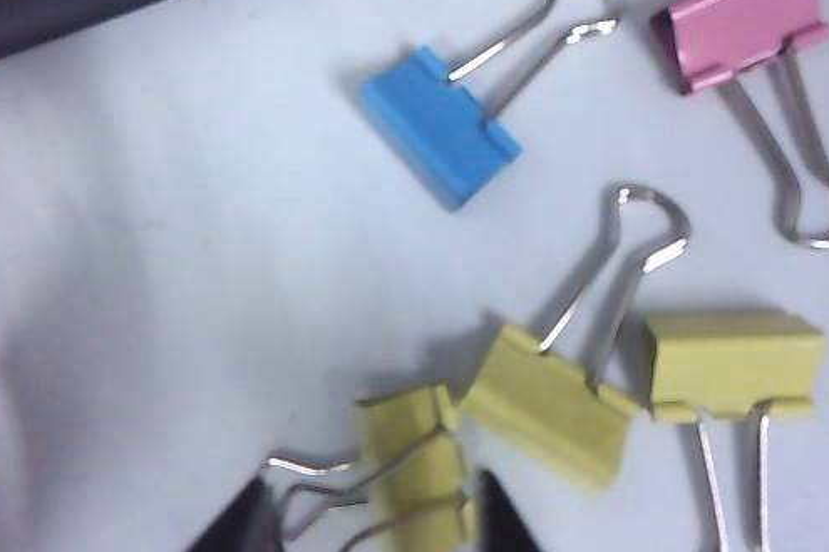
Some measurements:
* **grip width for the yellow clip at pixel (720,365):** 16 millimetres.
